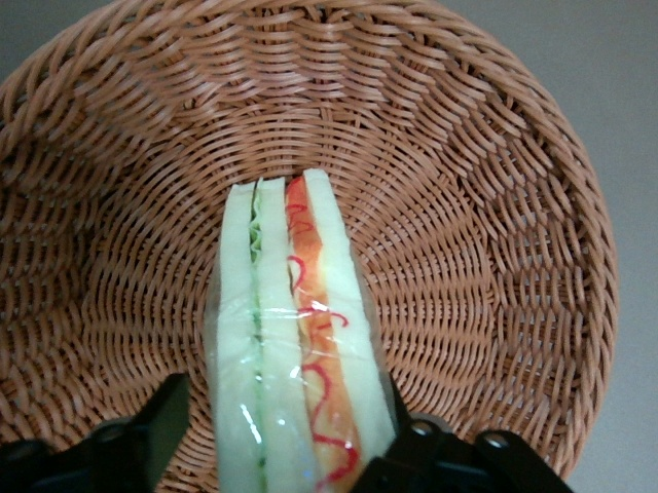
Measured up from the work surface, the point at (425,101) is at 29 mm.
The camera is 218 mm above the work surface.
